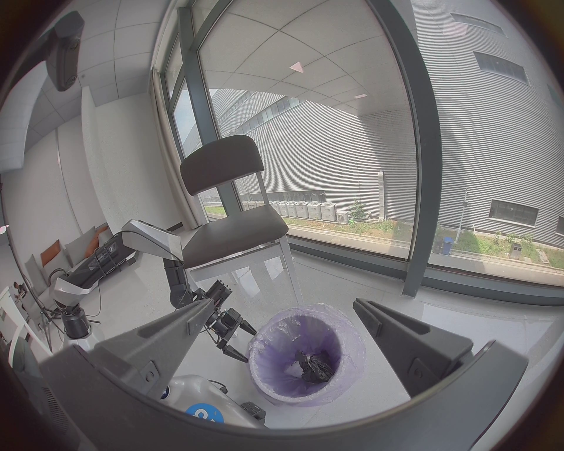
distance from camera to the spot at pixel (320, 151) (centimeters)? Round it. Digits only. 66
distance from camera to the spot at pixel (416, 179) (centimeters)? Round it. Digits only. 41
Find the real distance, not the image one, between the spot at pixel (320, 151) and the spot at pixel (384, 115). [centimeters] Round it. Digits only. 32
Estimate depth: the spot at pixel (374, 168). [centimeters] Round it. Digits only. 52
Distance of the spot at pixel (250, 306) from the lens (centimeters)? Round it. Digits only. 71
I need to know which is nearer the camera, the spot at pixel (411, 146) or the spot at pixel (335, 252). spot at pixel (411, 146)
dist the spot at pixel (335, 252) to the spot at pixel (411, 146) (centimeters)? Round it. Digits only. 62
